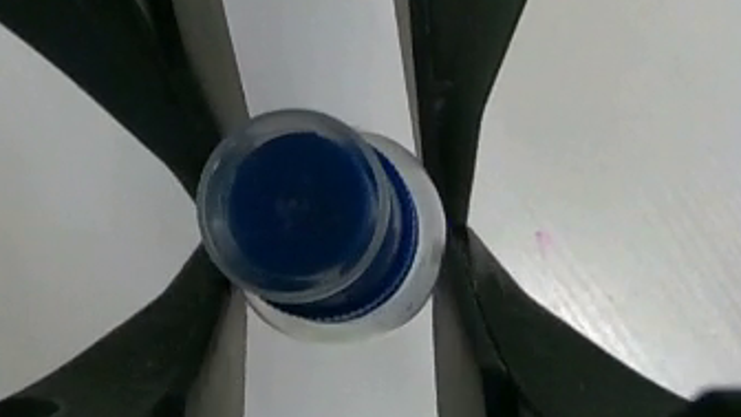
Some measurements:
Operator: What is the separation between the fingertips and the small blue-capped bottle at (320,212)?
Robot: Looks like 2.7 in.
